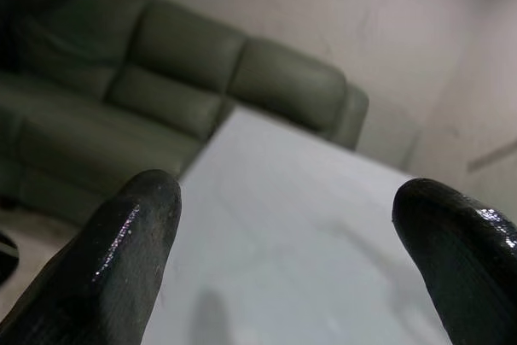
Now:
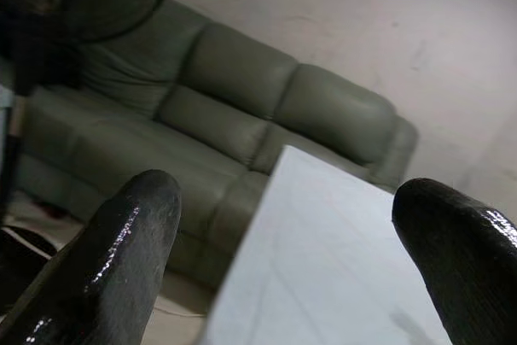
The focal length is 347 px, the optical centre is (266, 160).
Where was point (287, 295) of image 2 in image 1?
[228, 216]
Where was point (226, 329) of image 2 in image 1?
hidden
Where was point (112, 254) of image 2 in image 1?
on the gripper
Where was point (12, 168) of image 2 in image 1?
out of view
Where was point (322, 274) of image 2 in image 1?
[265, 203]
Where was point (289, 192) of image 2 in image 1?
[237, 144]
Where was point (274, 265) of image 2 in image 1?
[217, 194]
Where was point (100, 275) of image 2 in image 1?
on the gripper
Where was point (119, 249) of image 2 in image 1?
on the gripper
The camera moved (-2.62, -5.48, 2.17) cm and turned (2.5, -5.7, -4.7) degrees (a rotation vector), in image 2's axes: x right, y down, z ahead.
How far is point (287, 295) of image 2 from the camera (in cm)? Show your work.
Same point in image 1: (228, 216)
Lens distortion: small
Without the rotation = (228, 216) rotated by (-2.5, 5.7, 4.7) degrees = (257, 229)
Disparity in y = 229 − 295 = -66 px
Pixels from centre = 229 − 160 = 69 px
Depth = (focal length × move down − pixels from centre × move ahead) / disparity = (347 × (-5.48) − 69 × 2.17) / (-66) = (-1901.56 − 149.73) / (-66) = -2051.29 / (-66) = 31.1 cm
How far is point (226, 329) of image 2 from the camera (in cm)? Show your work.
Same point in image 1: hidden, so can't triangulate
Depth by eye ≈ 24.1 cm
